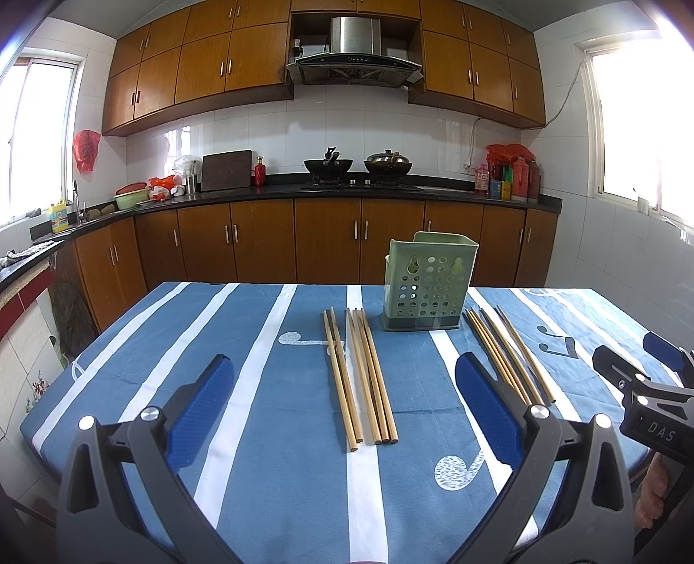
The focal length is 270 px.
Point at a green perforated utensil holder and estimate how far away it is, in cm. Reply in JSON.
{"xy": [427, 271], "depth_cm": 37.0}
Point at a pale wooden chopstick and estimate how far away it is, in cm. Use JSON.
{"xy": [328, 336], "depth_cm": 38.8}
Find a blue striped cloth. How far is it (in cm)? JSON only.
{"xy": [273, 474], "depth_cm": 18.5}
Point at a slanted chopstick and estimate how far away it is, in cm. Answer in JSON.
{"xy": [352, 322], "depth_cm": 42.6}
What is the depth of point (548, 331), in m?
0.390
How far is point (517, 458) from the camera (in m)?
0.055
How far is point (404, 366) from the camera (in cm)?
33.2
